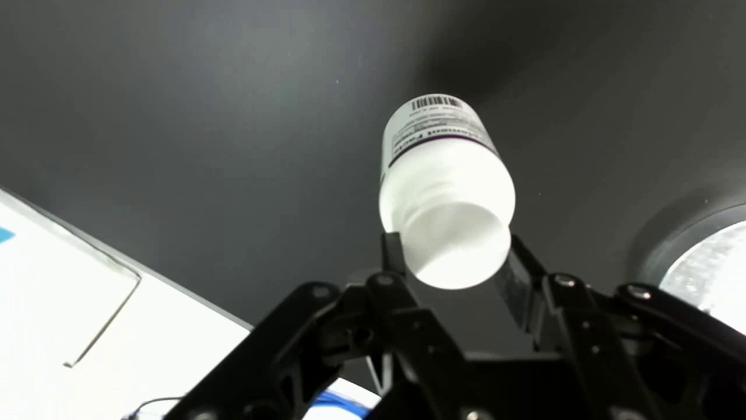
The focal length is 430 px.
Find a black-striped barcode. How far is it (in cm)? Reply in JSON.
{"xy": [433, 100], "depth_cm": 21.6}
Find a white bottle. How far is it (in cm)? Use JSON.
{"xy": [446, 199], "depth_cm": 15.6}
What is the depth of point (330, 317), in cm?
11.3
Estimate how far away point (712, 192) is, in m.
0.339
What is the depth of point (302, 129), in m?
0.324
